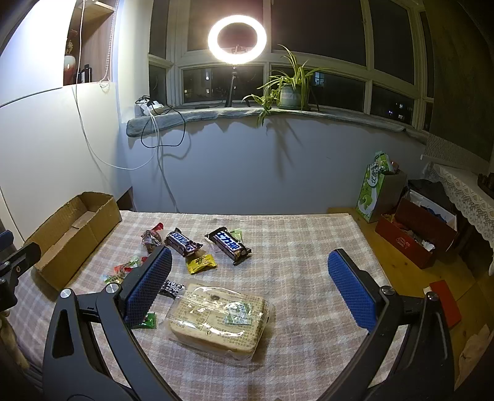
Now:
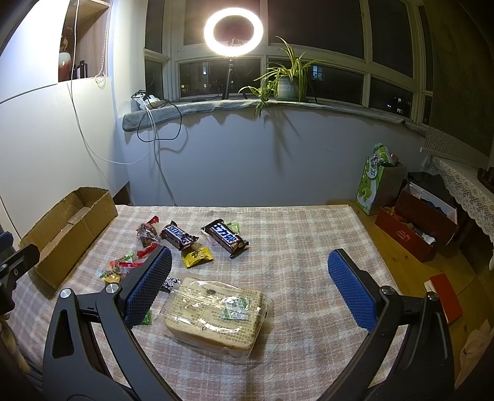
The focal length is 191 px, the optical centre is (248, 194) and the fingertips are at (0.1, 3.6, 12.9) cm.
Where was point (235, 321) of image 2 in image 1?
[238, 325]
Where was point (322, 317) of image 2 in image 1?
[321, 322]
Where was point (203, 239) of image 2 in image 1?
[206, 246]
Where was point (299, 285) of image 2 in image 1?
[300, 291]
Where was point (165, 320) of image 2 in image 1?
[170, 324]
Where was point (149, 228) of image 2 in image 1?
[154, 234]
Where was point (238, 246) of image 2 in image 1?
[241, 253]
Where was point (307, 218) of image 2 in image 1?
[308, 227]
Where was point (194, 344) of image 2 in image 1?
[197, 347]
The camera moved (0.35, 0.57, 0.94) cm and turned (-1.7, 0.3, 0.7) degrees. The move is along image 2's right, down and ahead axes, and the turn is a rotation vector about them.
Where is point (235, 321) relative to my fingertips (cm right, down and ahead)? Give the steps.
In image 1: (238, 325)
Lens distortion: too large to triangulate
Depth by eye ≈ 16.9 cm
Right of the camera ≈ -1.3 cm
Down from the camera ≈ 13.4 cm
From the fingertips = (right, down, depth) - fingertips = (-1.3, 13.4, 16.9) - (0.1, 3.6, 12.9) = (-1.4, 9.8, 4.0) cm
Between the fingers? no
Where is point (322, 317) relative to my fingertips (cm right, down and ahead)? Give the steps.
In image 1: (321, 322)
Lens distortion: too large to triangulate
Depth by eye ≈ 19.0 cm
Right of the camera ≈ 9.4 cm
Down from the camera ≈ 15.4 cm
From the fingertips = (right, down, depth) - fingertips = (9.4, 15.4, 19.0) - (0.1, 3.6, 12.9) = (9.3, 11.8, 6.1) cm
Between the fingers? no
